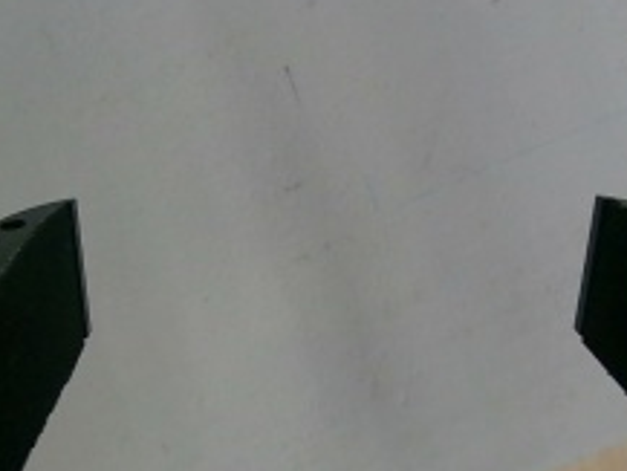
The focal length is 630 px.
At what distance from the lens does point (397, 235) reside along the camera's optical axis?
0.248 metres

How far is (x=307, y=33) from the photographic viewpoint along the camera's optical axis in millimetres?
237

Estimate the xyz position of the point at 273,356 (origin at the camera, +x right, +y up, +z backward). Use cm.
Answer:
(-1.6, -4.7, -24.8)

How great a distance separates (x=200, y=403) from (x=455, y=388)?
100mm

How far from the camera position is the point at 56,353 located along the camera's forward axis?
91 mm

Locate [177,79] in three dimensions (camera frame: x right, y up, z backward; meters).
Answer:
(-0.052, 0.060, -0.233)

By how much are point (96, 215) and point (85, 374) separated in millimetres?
62

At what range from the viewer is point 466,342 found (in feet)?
0.838

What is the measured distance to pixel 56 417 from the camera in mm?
241

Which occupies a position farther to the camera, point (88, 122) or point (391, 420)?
point (391, 420)

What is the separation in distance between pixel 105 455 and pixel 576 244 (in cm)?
20.2

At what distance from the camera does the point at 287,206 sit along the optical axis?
0.243 m

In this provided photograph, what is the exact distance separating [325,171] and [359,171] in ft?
0.044

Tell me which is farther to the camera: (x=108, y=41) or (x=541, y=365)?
(x=541, y=365)

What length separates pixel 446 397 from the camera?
0.842ft

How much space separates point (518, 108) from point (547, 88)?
0.046 feet

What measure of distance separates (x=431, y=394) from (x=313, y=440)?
50 millimetres

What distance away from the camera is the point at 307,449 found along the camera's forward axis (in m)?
0.253

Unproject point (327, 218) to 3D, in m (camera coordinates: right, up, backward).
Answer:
(0.005, 0.007, -0.245)

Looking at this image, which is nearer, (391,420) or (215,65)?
(215,65)

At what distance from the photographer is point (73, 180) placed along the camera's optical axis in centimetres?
23.3
